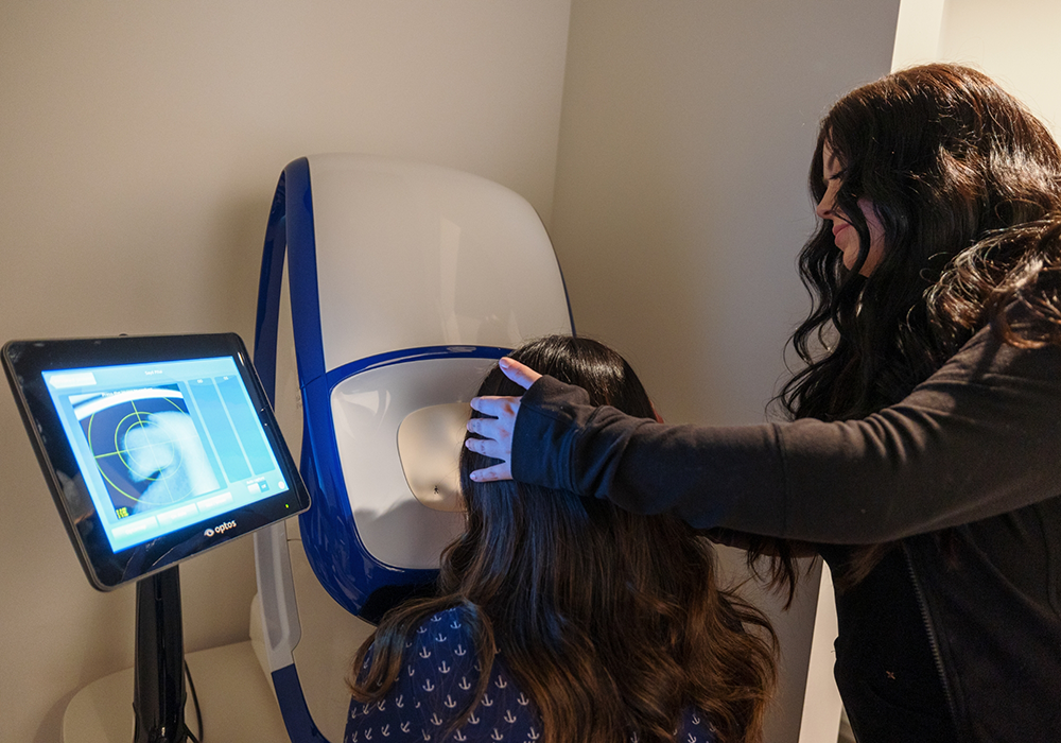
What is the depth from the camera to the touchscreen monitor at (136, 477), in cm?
73.7
